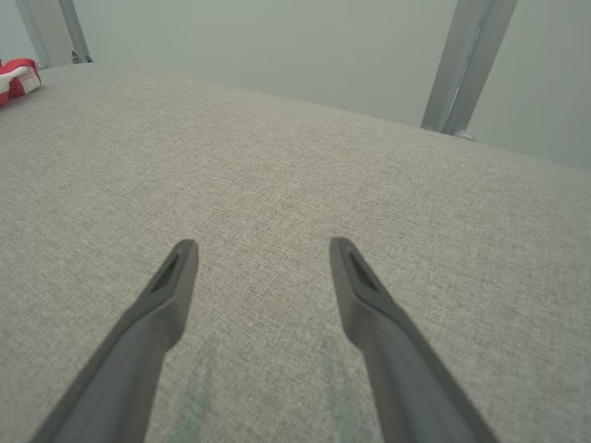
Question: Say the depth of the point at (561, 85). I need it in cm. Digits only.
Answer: 50.1

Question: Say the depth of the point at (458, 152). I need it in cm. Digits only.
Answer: 27.9

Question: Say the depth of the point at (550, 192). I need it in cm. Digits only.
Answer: 23.7

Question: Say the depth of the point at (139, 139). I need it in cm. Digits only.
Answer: 25.7

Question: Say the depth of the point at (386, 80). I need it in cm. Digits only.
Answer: 59.4

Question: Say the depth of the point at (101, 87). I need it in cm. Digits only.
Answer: 35.8

